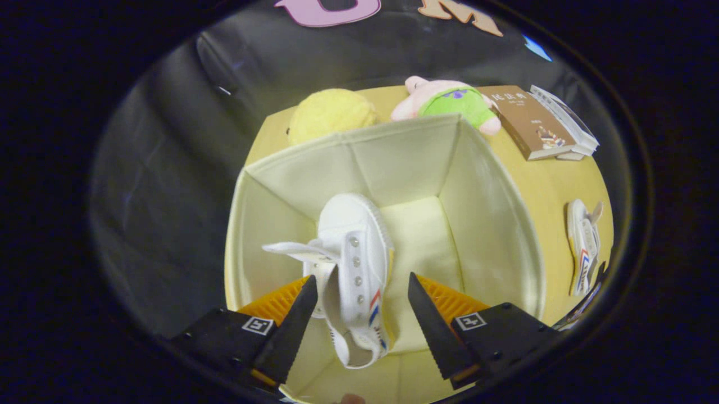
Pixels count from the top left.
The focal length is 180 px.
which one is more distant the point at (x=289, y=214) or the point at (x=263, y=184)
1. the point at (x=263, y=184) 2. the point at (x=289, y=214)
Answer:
2
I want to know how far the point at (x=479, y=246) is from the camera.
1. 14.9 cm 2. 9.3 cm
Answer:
1
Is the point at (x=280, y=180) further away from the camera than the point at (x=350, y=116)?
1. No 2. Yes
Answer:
1
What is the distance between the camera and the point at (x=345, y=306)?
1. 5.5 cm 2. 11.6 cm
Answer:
2
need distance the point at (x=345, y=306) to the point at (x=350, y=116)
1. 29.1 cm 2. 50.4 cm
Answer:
1
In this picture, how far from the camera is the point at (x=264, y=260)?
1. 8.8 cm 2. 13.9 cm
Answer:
2
